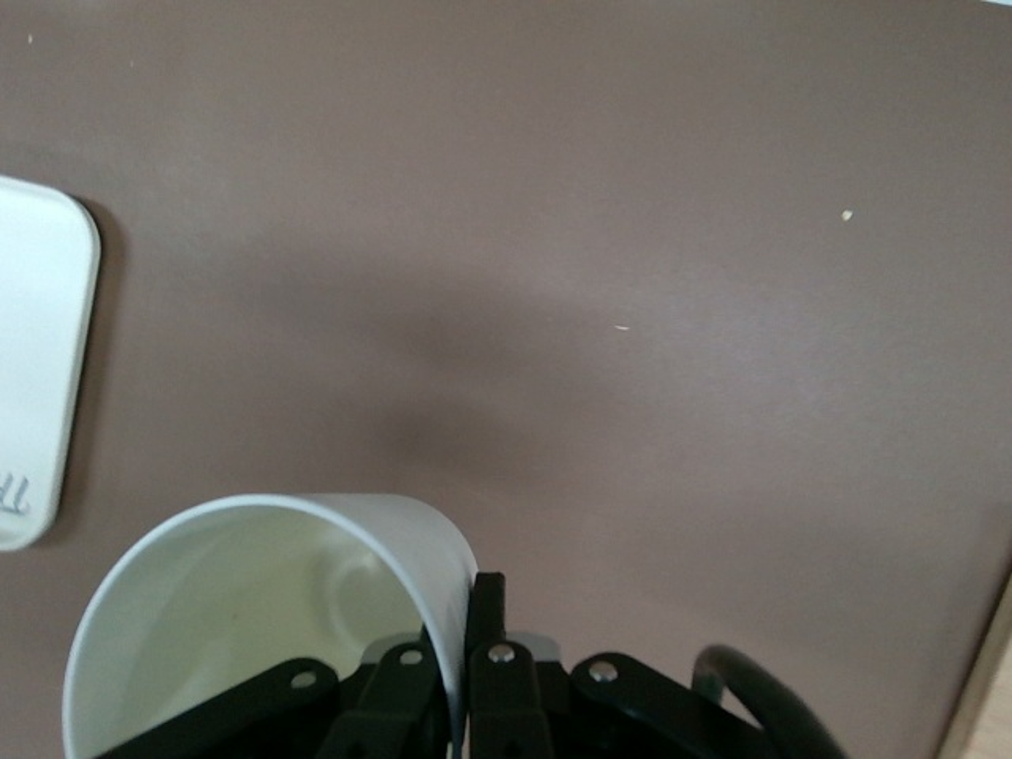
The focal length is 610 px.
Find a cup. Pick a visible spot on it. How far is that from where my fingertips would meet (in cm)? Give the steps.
Where the fingertips would meet: at (469, 604), depth ≈ 16.4 cm
Cup: at (247, 584), depth ≈ 16.9 cm
Ahead = object depth - fingertip depth = 16.9 - 16.4 = 0.5 cm
Right of the fingertips ≈ -6.2 cm
Down from the fingertips ≈ -0.4 cm
Straight-line distance = √(ahead² + right² + down²) = √(0.5² + (-6.2)² + (-0.4)²) = 6.2 cm
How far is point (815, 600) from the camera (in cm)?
32.7
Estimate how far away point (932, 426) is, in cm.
31.4
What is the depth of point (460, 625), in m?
0.137
